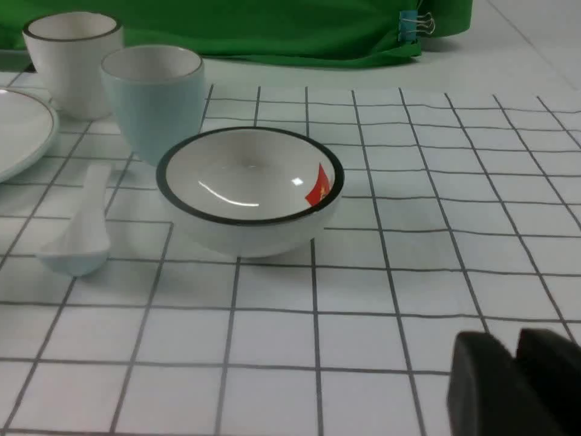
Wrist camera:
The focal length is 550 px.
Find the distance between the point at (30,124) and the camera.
Looks like 466 millimetres.

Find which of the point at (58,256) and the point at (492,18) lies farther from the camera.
The point at (492,18) is deeper.

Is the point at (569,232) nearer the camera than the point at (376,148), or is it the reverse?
Looks like the point at (569,232).

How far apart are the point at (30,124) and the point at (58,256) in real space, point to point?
Approximately 174 millimetres.

